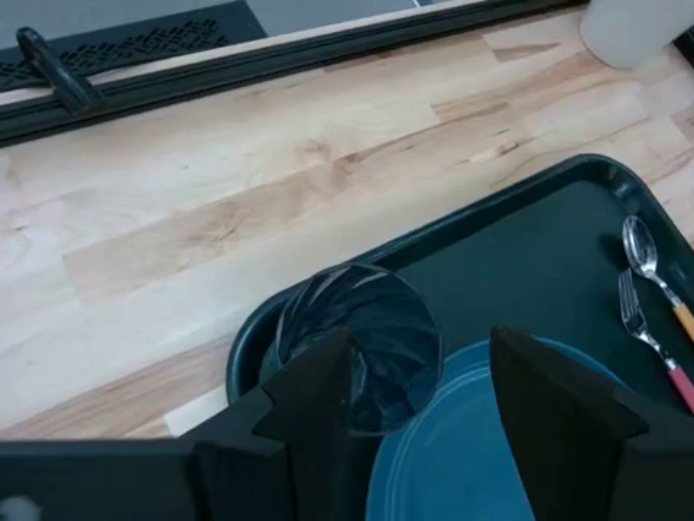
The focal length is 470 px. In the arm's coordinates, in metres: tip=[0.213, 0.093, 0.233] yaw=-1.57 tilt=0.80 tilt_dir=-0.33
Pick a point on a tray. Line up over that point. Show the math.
Tray: at (515, 262)
Going straight down, the gripper lands at: (281, 424)
Offset right in the picture: about 0.201 m
Offset up in the picture: about 0.145 m
Picture right, in the arm's axes = (cos(yaw), sin(yaw)) = (cos(-1.57), sin(-1.57)) = (0.001, -1.000)
Picture up, in the arm's axes = (-sin(yaw), cos(yaw)) = (1.000, 0.001)
Move = offset right * picture right + offset up * picture up = 0.201 * (0.001, -1.000) + 0.145 * (1.000, 0.001) = (0.145, -0.201) m
Goal = tip + move = (0.213, 0.093) + (0.145, -0.201) = (0.358, -0.108) m
Distance to move = sqrt(0.145^2 + (-0.201)^2) = 0.248 m
Lined up before moving (within 0.02 m)? 0.248 >= 0.02, so no
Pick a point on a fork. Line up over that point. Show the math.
Fork: at (631, 313)
Going straight down, the gripper lands at: (281, 424)
Offset right in the picture: about 0.319 m
Offset up in the picture: about 0.105 m
Picture right, in the arm's axes = (cos(yaw), sin(yaw)) = (cos(-1.57), sin(-1.57)) = (0.001, -1.000)
Picture up, in the arm's axes = (-sin(yaw), cos(yaw)) = (1.000, 0.001)
Move = offset right * picture right + offset up * picture up = 0.319 * (0.001, -1.000) + 0.105 * (1.000, 0.001) = (0.105, -0.319) m
Goal = tip + move = (0.213, 0.093) + (0.105, -0.319) = (0.318, -0.226) m
Distance to move = sqrt(0.105^2 + (-0.319)^2) = 0.336 m
Lined up before moving (within 0.02 m)? 0.336 >= 0.02, so no
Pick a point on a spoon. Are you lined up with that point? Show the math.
Spoon: at (641, 252)
Going straight down, the gripper lands at: (281, 424)
Offset right in the picture: about 0.346 m
Offset up in the picture: about 0.171 m
Picture right, in the arm's axes = (cos(yaw), sin(yaw)) = (cos(-1.57), sin(-1.57)) = (0.001, -1.000)
Picture up, in the arm's axes = (-sin(yaw), cos(yaw)) = (1.000, 0.001)
Move = offset right * picture right + offset up * picture up = 0.346 * (0.001, -1.000) + 0.171 * (1.000, 0.001) = (0.171, -0.346) m
Goal = tip + move = (0.213, 0.093) + (0.171, -0.346) = (0.384, -0.253) m
Distance to move = sqrt(0.171^2 + (-0.346)^2) = 0.386 m
Lined up (within 0.02 m)? 0.386 >= 0.02, so no
